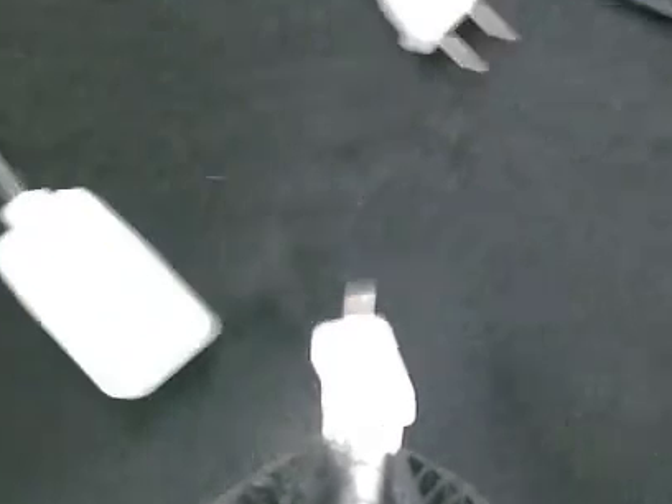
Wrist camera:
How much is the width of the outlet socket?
0.034 m

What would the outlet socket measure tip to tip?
0.058 m

